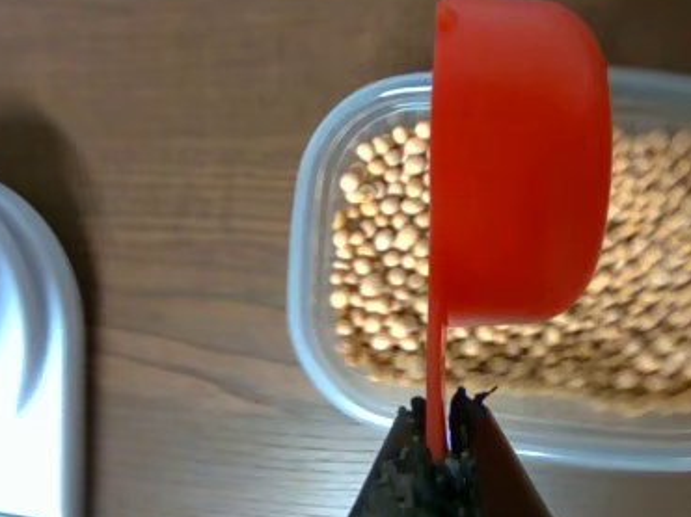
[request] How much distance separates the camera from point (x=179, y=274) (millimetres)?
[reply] Around 300 mm.
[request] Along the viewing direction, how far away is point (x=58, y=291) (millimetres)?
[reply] Estimated at 297 mm.
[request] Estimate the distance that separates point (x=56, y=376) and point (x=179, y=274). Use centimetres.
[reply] About 7.1 cm, straight-line.
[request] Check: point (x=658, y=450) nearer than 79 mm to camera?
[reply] No.
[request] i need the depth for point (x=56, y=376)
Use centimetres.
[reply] It's roughly 29.8 cm from the lens.
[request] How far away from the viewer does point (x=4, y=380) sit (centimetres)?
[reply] Maybe 28.8 cm.
